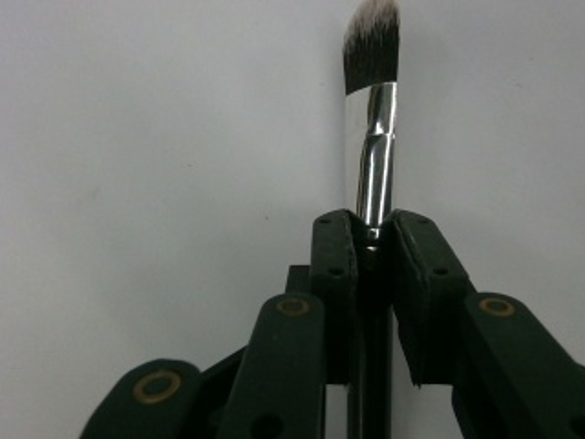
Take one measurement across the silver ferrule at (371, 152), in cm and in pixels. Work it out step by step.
Physical size ≈ 3.2 cm
Opposite edges: (371, 86), (371, 238)
Apparent size = 238 − 86 = 152 px
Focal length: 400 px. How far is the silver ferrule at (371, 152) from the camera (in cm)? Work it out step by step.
Distance = focal length × physical size ÷ apparent size = 400 × 3.2 ÷ 152 = 8.4 cm
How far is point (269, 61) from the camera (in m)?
0.121
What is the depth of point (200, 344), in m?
0.117
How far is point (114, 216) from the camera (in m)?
0.119
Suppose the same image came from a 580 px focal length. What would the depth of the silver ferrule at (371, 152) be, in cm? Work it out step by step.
Distance = focal length × physical size ÷ apparent size = 580 × 3.2 ÷ 152 = 12.2 cm
